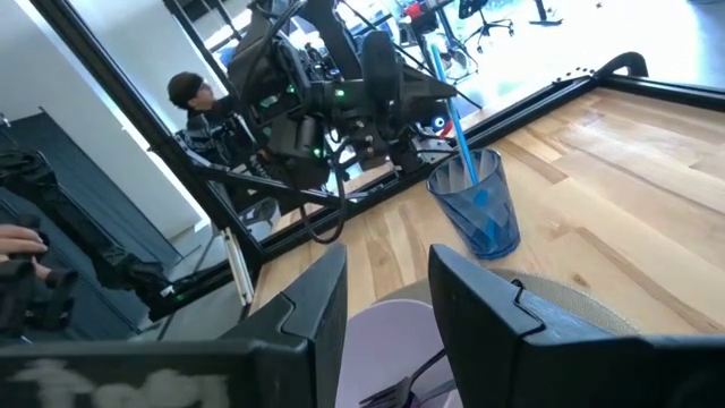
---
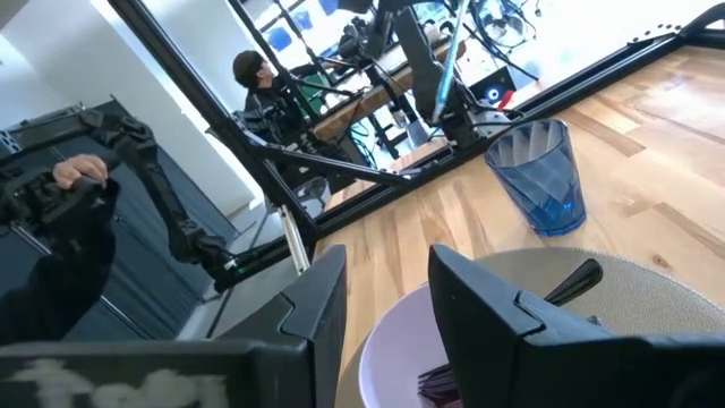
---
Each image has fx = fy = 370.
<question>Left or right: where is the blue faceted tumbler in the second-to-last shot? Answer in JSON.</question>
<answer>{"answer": "right"}</answer>
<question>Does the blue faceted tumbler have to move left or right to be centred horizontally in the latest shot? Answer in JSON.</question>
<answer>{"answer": "left"}</answer>
